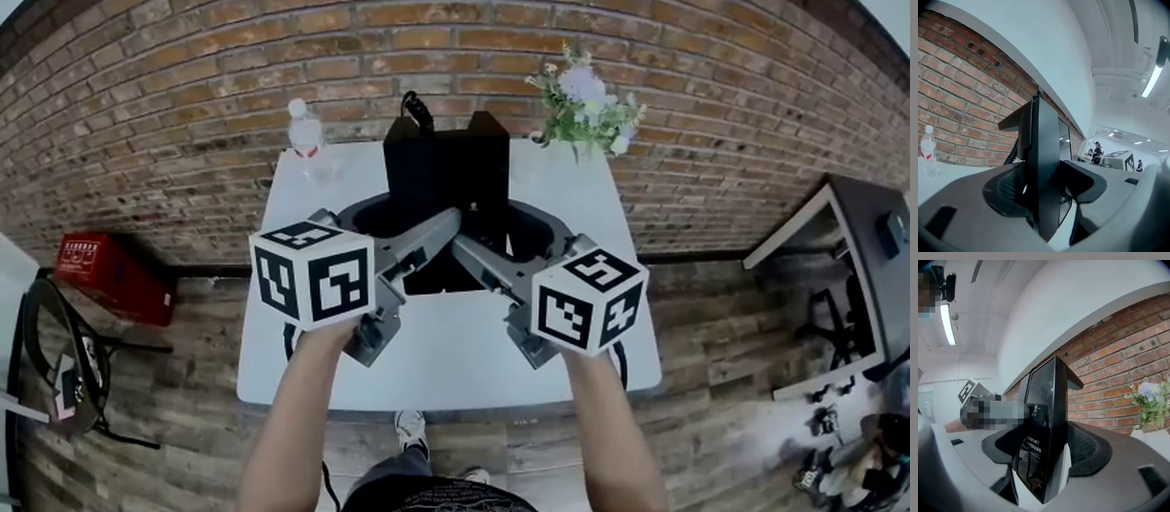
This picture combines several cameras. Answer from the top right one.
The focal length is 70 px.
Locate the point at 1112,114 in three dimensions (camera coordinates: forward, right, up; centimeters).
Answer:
(225.3, 260.9, 42.2)

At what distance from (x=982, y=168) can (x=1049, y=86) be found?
71.8 cm

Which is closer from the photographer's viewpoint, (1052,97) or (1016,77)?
(1016,77)

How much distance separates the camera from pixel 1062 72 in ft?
1.760

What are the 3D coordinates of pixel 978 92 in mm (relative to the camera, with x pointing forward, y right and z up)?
(292, -339, 171)

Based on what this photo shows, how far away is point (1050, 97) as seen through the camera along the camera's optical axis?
0.715m

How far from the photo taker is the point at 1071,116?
0.918 m

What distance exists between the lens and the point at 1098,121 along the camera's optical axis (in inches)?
98.35

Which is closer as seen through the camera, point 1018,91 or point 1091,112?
point 1018,91

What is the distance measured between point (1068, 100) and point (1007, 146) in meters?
0.687

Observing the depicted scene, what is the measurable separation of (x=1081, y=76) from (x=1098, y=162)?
1148 mm

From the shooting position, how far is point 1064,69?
551 mm

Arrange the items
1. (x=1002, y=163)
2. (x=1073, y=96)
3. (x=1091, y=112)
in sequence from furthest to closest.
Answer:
(x=1091, y=112) → (x=1073, y=96) → (x=1002, y=163)

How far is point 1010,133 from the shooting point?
1.618 ft

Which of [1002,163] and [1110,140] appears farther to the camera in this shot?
[1110,140]

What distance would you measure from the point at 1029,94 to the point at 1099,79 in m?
2.430

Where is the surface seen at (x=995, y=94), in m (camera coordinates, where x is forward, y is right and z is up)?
(0.366, -0.275, 0.179)

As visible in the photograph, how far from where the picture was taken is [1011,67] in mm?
377

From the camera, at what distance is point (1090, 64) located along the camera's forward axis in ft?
4.011

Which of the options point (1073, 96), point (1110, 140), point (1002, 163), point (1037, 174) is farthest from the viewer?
point (1110, 140)

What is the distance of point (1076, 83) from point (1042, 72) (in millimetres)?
599

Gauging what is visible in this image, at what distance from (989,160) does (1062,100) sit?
73.0 centimetres

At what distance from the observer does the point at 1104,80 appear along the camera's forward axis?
5.353 feet
